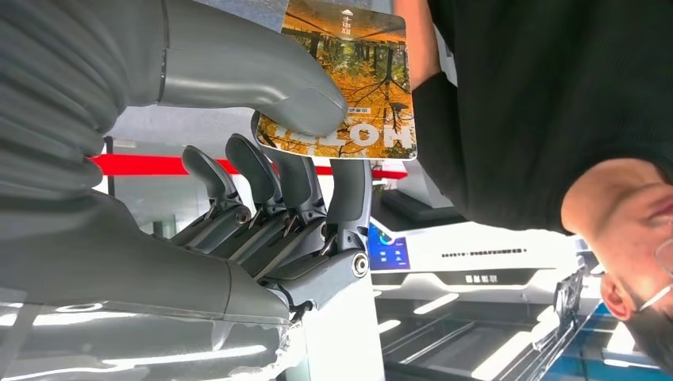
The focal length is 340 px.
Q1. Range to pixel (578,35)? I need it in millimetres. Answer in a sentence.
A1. The depth of pixel (578,35) is 510 millimetres.

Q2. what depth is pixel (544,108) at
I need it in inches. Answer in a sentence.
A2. Pixel (544,108) sits 21 inches from the camera.

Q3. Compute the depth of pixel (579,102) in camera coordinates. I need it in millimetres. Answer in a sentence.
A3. Along the camera's viewing axis, pixel (579,102) is 508 millimetres out.

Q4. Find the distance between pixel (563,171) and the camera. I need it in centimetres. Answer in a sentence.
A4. Relative to the camera, pixel (563,171) sits at a depth of 52 centimetres.

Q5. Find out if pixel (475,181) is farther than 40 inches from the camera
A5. No.

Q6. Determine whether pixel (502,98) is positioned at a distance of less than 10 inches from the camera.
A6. No.

